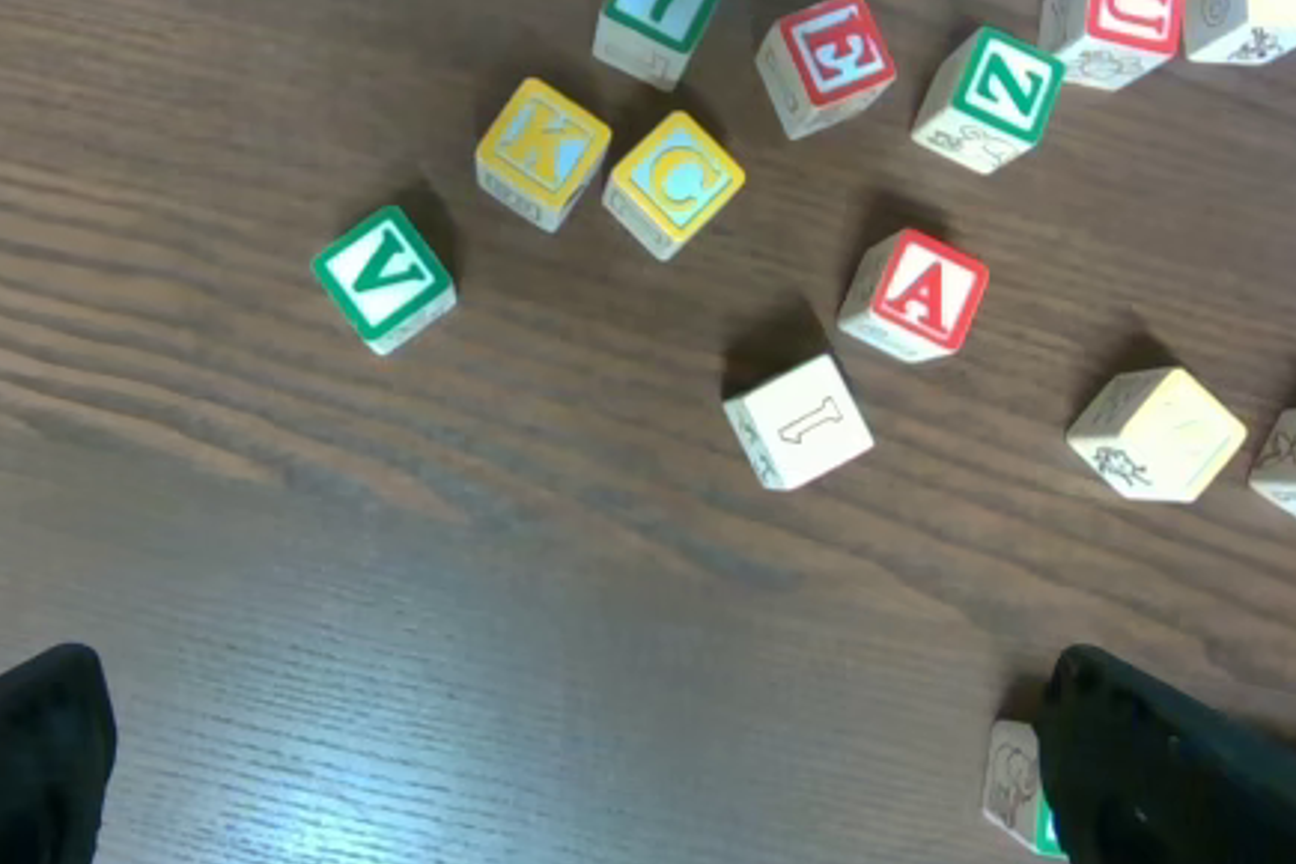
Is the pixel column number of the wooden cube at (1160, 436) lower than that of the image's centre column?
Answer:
no
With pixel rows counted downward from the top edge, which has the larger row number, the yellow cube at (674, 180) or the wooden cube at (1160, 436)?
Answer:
the wooden cube
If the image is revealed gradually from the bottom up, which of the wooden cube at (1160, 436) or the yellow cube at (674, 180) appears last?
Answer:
the yellow cube
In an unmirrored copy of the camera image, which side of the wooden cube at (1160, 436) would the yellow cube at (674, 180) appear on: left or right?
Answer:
left
